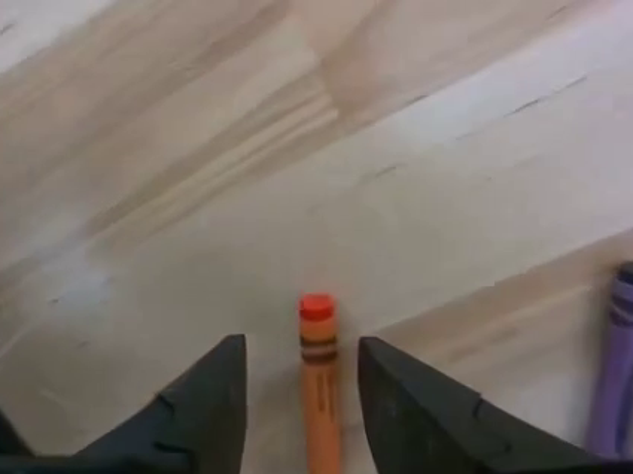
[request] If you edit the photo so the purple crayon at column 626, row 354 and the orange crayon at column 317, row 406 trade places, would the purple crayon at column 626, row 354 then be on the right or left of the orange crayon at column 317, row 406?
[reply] left
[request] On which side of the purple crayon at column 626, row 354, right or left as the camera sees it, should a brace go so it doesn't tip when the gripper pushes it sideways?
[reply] right
